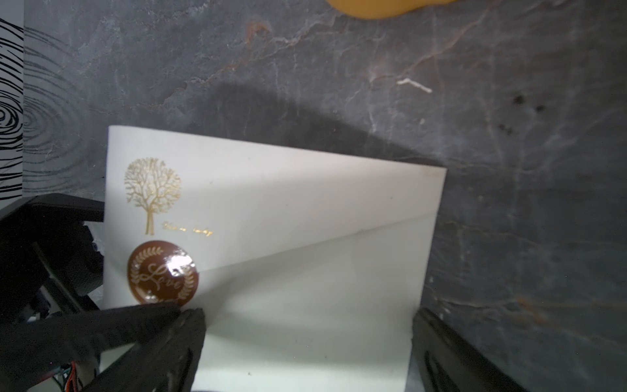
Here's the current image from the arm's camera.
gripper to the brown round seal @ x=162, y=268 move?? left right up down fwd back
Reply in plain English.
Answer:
You'd move 2.5 inches left, 0.8 inches up and 0.3 inches forward.
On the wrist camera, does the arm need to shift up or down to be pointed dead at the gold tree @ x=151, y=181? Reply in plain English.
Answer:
Camera frame says up.
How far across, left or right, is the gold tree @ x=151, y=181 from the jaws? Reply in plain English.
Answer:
Best guess: 2.6 inches left.
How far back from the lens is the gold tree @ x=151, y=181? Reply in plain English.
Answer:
Close to 3.6 inches.
